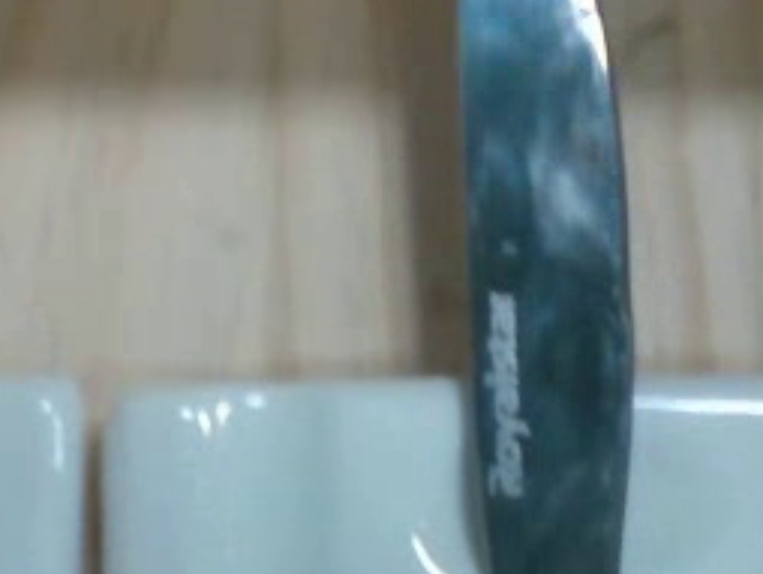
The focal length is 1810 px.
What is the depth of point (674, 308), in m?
0.235
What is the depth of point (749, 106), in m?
0.240
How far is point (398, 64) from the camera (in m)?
0.238
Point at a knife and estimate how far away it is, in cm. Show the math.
Location: (551, 401)
Endpoints: (474, 493), (627, 488)
Size in pixels = sqrt((627 - 474)**2 + (493 - 488)**2) = 153 px
Real size ~ 1.8 cm
Distance from the camera = focal length * real size / size in pixels = 1810 * 1.8 / 153 = 21.3 cm
